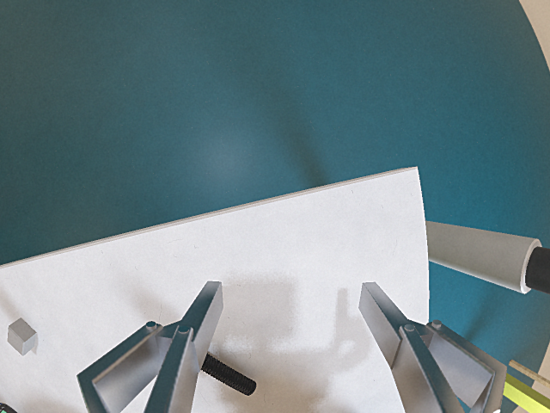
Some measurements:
how much further does the gripper need to advance to be level with the bolt located at column 228, row 375
[centimeters] Return JSON. Answer: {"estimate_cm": 1.5}
how much further does the gripper need to advance to be level with the surface at column 418, row 233
[centimeters] Return JSON. Answer: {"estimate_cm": 7.7}
how much further does the gripper need to advance to be level with the surface at column 124, row 282
[centimeters] Return JSON. Answer: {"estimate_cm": 2.7}
how much further does the gripper need to advance to be level with the surface at column 257, row 359
[centimeters] Return JSON. Answer: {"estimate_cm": 3.8}
gripper has to go right for the surface at column 418, row 233? Return JSON. Answer: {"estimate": true}
